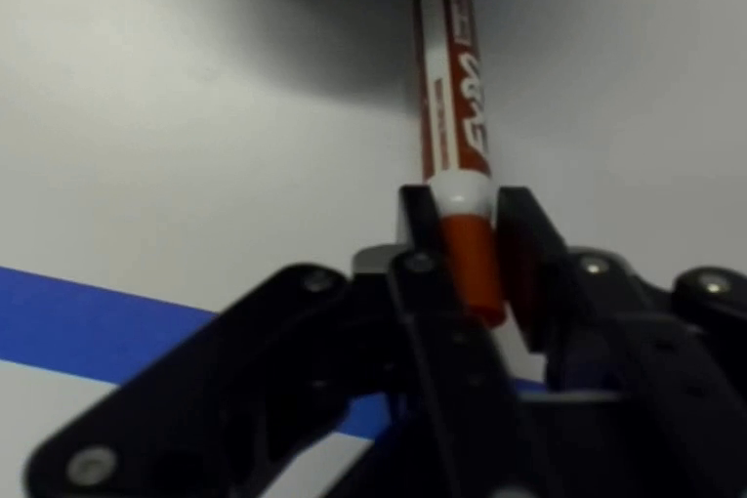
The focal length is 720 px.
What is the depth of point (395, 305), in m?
0.12
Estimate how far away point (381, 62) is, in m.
0.22
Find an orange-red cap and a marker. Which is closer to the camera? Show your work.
Orange-red cap: at (469, 231), depth ≈ 16.5 cm
Marker: at (447, 53), depth ≈ 19.2 cm
Depths: 16.5 < 19.2
Answer: orange-red cap
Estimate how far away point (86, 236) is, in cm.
20.1
